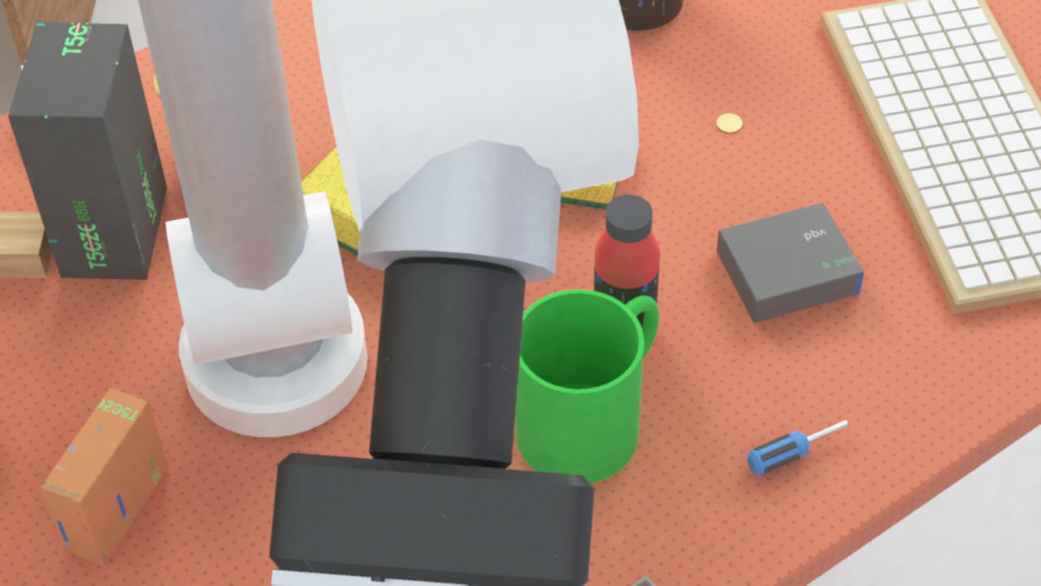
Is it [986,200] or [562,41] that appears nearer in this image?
[562,41]

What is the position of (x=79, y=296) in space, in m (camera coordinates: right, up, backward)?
(-0.311, -0.003, -1.317)

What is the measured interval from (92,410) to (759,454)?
0.44 meters

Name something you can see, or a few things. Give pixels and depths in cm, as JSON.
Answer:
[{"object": "mug", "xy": [582, 358], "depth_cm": 123.5}]

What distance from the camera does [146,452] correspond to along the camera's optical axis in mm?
1187

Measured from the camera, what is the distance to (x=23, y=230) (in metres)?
1.32

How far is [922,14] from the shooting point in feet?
4.79

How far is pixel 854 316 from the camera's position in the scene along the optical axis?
1.29m

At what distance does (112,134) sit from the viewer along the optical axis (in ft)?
4.01

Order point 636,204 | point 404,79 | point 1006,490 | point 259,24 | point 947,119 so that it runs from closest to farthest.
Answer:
point 404,79, point 259,24, point 636,204, point 947,119, point 1006,490

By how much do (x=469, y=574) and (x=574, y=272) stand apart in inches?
27.26

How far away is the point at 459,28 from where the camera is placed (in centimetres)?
65.1

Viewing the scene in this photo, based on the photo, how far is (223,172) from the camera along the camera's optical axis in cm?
108.0

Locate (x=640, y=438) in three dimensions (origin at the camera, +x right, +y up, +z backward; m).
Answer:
(0.079, -0.096, -1.234)

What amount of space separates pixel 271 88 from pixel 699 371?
1.236ft

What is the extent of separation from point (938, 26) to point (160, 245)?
617 millimetres

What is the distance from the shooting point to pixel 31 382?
50.03 inches

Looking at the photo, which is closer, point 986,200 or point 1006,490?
point 986,200
